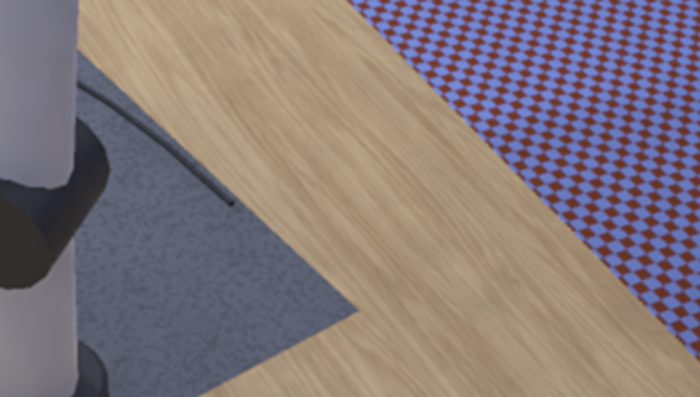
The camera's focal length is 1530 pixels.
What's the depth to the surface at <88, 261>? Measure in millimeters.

Approximately 956 mm

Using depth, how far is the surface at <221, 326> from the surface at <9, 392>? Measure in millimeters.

Approximately 161 mm

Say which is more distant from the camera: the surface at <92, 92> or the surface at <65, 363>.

The surface at <92, 92>

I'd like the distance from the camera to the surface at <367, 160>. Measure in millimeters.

Approximately 1058 mm

